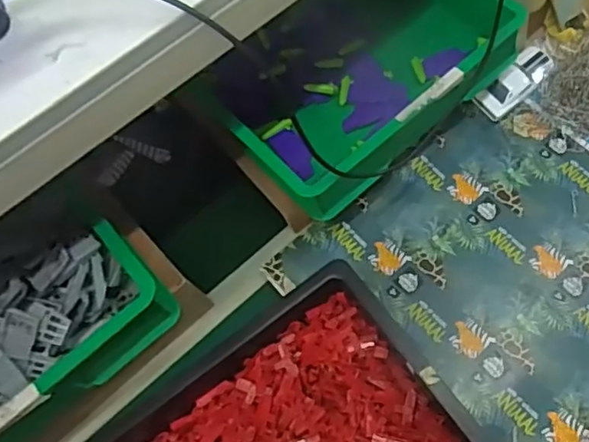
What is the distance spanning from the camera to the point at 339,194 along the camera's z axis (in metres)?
0.72

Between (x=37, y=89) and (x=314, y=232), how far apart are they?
381 mm

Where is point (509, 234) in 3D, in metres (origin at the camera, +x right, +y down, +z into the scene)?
(0.278, 0.018, 0.727)

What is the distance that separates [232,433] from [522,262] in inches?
15.43

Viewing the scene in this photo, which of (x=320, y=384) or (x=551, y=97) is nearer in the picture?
(x=320, y=384)

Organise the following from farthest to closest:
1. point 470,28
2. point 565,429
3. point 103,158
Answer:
point 103,158 > point 470,28 > point 565,429

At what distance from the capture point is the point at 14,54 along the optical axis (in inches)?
20.17

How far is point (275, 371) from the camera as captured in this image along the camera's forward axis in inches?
26.63

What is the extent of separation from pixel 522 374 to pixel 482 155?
297 mm

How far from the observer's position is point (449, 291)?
2.356 feet

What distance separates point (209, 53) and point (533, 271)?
0.45m

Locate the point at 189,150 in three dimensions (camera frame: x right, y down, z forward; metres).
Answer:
(-0.141, -0.101, 0.917)

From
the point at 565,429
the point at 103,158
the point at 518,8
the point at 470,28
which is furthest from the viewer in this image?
the point at 103,158

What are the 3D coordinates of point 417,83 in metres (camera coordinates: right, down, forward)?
(0.166, -0.182, 0.772)

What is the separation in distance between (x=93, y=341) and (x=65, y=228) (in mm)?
124

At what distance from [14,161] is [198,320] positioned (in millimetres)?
350

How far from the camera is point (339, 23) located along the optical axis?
2.689ft

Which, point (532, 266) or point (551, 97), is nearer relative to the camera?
point (532, 266)

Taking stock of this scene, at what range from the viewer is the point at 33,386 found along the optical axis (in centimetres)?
61.4

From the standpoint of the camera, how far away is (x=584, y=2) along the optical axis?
31.27 inches

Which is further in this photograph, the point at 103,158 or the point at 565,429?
the point at 103,158

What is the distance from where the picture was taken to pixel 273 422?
0.67 m

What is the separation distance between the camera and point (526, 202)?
738mm
